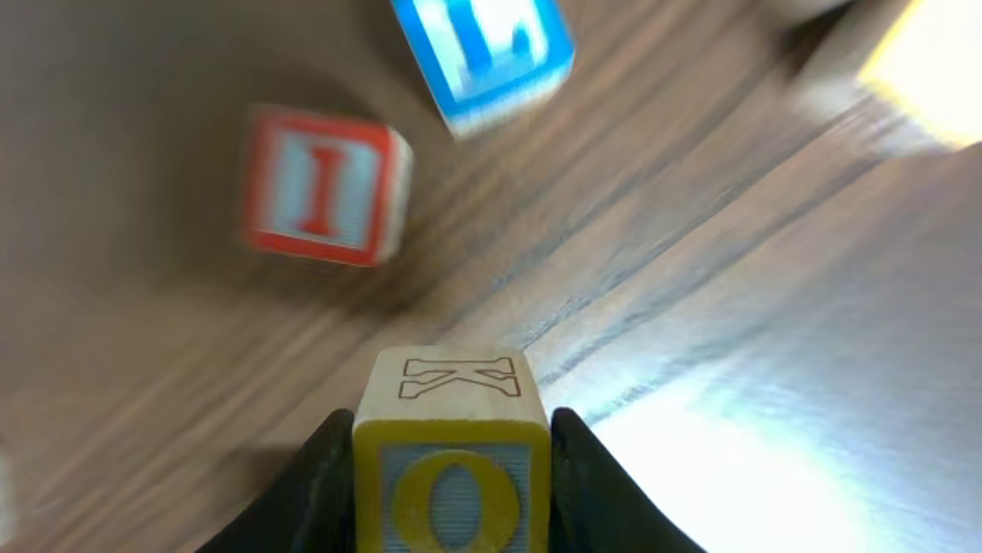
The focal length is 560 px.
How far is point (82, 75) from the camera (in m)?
0.147
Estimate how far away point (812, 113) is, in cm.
14.0
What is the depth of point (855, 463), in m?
0.149
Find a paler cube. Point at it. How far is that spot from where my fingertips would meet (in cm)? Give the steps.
Where the fingertips would meet: at (436, 443), depth ≈ 9.5 cm
Paler cube: at (329, 162), depth ≈ 11.6 cm
Ahead = object depth − fingertip depth = 11.6 − 9.5 = 2.1 cm
Right of the fingertips ≈ -2.3 cm
Down from the fingertips ≈ -5.1 cm
Straight-line distance = √(ahead² + right² + down²) = √(2.1² + (-2.3)² + (-5.1)²) = 6.0 cm
